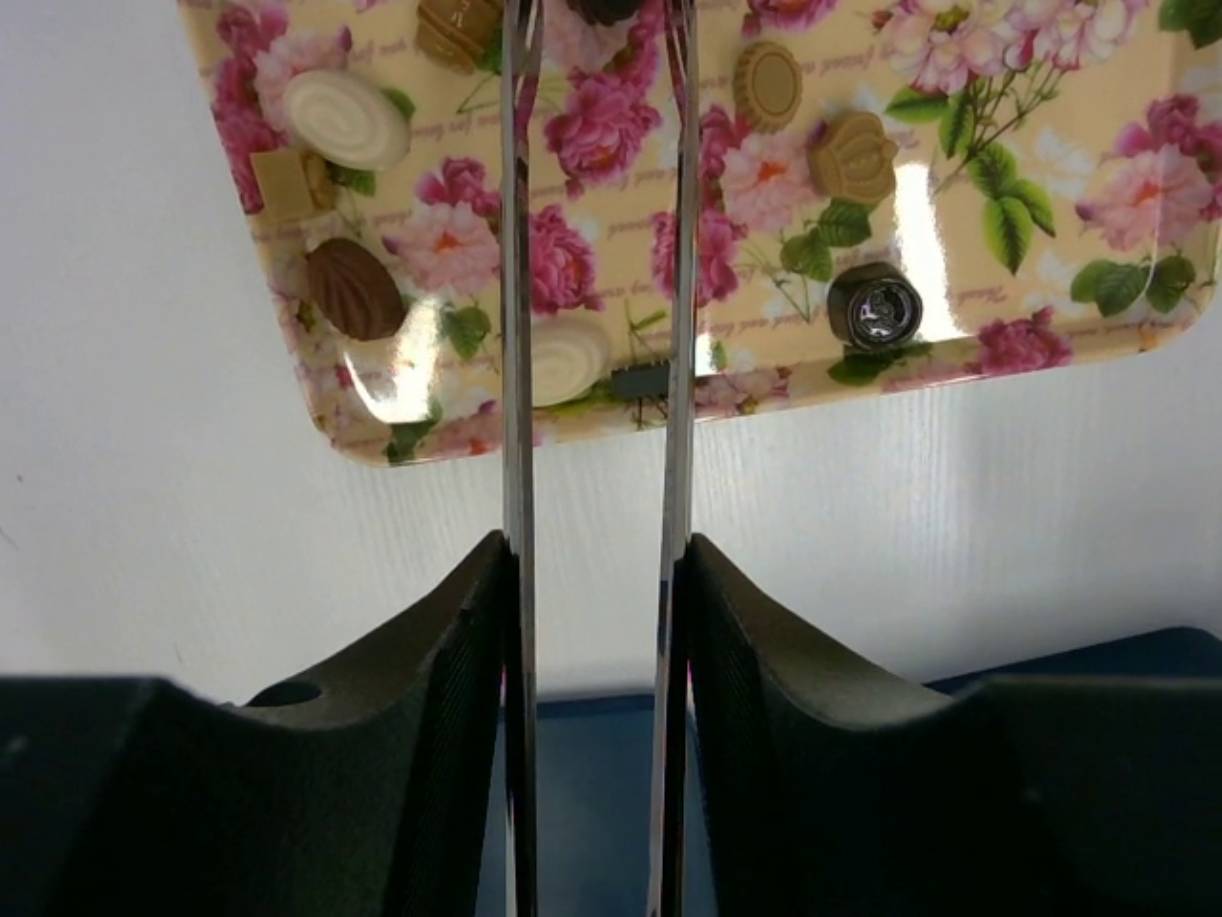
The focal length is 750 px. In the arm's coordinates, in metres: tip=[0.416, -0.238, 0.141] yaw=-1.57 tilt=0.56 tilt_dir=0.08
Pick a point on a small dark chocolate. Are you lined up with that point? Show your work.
Small dark chocolate: at (871, 300)
Where the gripper would land: (614, 414)
Gap right in the picture ≈ 0.080 m
Gap up in the picture ≈ 0.040 m
Picture right, in the arm's axes = (cos(yaw), sin(yaw)) = (cos(-1.57), sin(-1.57)) = (0.001, -1.000)
Picture up, in the arm's axes = (-sin(yaw), cos(yaw)) = (1.000, 0.001)
Move = gap right × picture right + gap up × picture up = 0.080 × (0.001, -1.000) + 0.040 × (1.000, 0.001) = (0.040, -0.080) m
Target = tip + move = (0.416, -0.238) + (0.040, -0.080) = (0.456, -0.318) m
Length of the move = √(0.040² + (-0.080)²) = 0.089 m
Lined up (within 0.02 m)? 0.089 ≥ 0.02, so no
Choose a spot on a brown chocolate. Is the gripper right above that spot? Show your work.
Brown chocolate: at (354, 291)
Where the gripper would land: (614, 414)
Gap right in the picture ≈ -0.084 m
Gap up in the picture ≈ 0.041 m
Picture right, in the arm's axes = (cos(yaw), sin(yaw)) = (cos(-1.57), sin(-1.57)) = (0.001, -1.000)
Picture up, in the arm's axes = (-sin(yaw), cos(yaw)) = (1.000, 0.001)
Move = gap right × picture right + gap up × picture up = -0.084 × (0.001, -1.000) + 0.041 × (1.000, 0.001) = (0.041, 0.084) m
Target = tip + move = (0.416, -0.238) + (0.041, 0.084) = (0.457, -0.154) m
Length of the move = √(0.041² + 0.084²) = 0.093 m
Lined up (within 0.02 m)? 0.093 ≥ 0.02, so no
